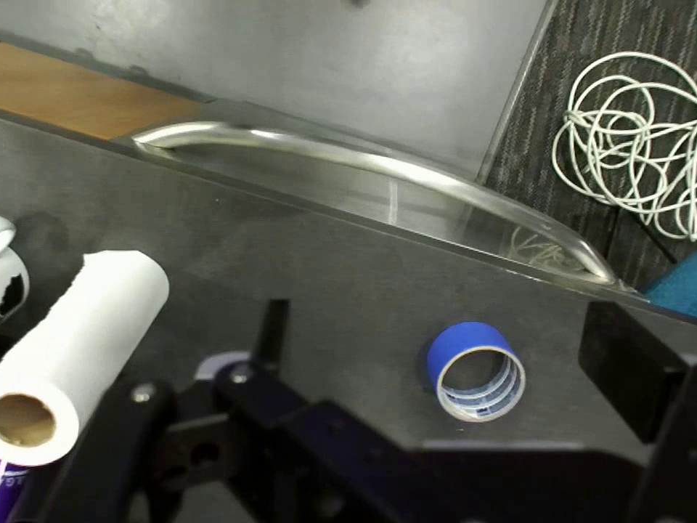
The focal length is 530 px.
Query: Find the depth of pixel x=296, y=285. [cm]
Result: About 51.5 centimetres from the camera.
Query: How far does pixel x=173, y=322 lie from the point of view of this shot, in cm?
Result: That's 51.8 centimetres.
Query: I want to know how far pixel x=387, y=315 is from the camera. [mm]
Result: The camera is 530 millimetres from pixel x=387, y=315.
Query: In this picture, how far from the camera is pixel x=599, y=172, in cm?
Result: 135.6 centimetres from the camera.
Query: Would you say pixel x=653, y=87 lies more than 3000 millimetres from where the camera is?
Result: No
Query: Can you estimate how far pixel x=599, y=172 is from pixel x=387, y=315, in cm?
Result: Roughly 105.5 centimetres in a straight line.
